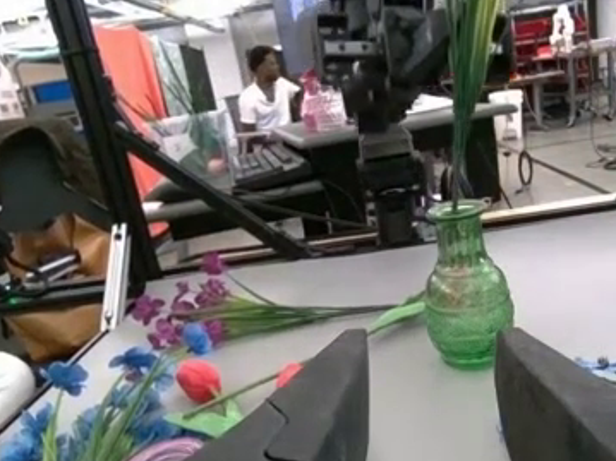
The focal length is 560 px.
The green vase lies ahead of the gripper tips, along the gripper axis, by 0.315 m.
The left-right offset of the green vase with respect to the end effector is 0.060 m to the right.
